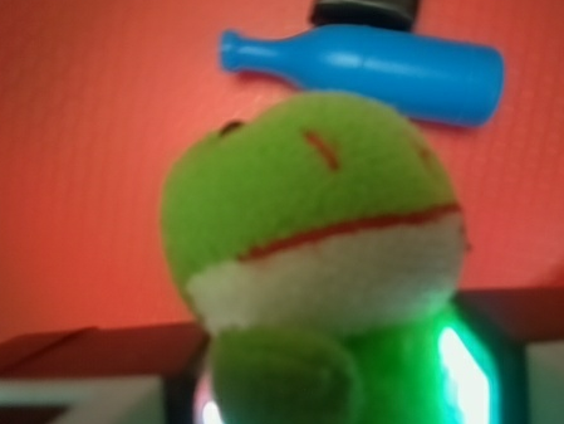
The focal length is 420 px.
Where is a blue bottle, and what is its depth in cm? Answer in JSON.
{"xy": [440, 81], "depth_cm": 15.6}
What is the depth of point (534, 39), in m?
0.184
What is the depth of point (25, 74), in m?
0.181
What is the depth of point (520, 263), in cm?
19.7
